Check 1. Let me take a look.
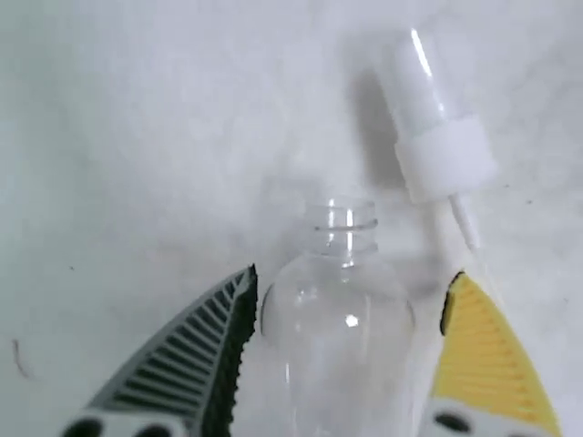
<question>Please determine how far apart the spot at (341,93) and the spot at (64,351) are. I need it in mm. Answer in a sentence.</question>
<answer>The real-world distance between the spot at (341,93) and the spot at (64,351) is approximately 138 mm.</answer>
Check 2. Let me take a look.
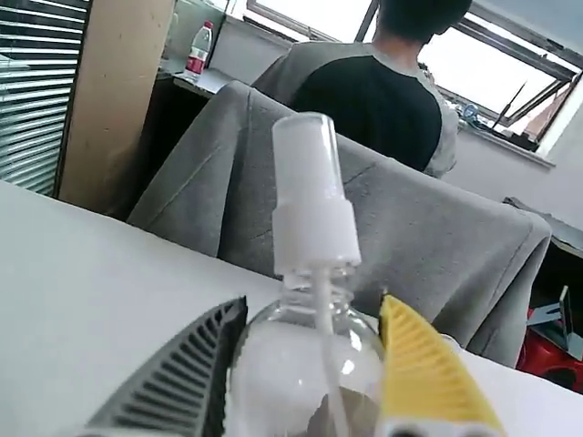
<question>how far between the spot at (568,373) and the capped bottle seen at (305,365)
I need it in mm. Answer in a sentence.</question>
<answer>The vector from the spot at (568,373) to the capped bottle seen at (305,365) has a length of 1605 mm.</answer>
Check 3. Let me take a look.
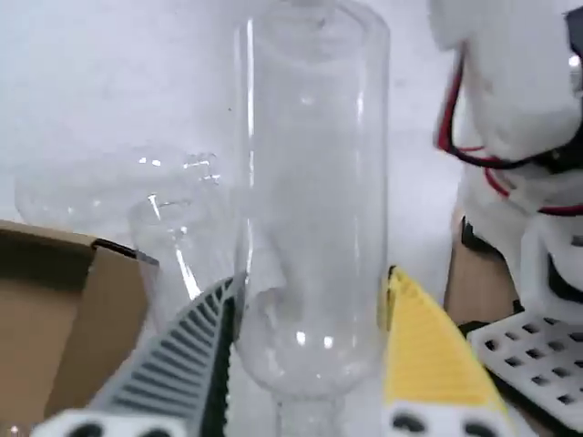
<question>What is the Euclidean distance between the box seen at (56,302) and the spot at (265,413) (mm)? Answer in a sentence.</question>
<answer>Between the box seen at (56,302) and the spot at (265,413), the distance is 142 mm.</answer>
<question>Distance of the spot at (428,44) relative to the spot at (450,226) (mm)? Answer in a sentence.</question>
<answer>The spot at (450,226) and the spot at (428,44) are 128 mm apart.</answer>
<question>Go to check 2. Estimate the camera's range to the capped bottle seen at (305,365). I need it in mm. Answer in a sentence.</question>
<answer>The distance between the camera and the capped bottle seen at (305,365) comes out to 97 mm.</answer>
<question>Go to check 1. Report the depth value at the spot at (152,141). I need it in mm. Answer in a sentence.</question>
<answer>The z-distance from the camera to the spot at (152,141) is 137 mm.</answer>
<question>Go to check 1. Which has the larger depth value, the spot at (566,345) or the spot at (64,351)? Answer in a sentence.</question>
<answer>Of the two, the spot at (566,345) and the spot at (64,351), the farther is the spot at (64,351).</answer>
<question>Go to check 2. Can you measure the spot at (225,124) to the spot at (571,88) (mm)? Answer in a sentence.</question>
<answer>The vector from the spot at (225,124) to the spot at (571,88) has a length of 2240 mm.</answer>
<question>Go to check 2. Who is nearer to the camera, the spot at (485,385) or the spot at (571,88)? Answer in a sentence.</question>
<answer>Comparing the spot at (485,385) and the spot at (571,88), the smaller distance from the camera belongs to the spot at (485,385).</answer>
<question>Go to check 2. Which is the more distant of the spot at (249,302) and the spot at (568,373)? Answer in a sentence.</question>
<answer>Between the spot at (568,373) and the spot at (249,302), the one that lies farther from the camera is the spot at (568,373).</answer>
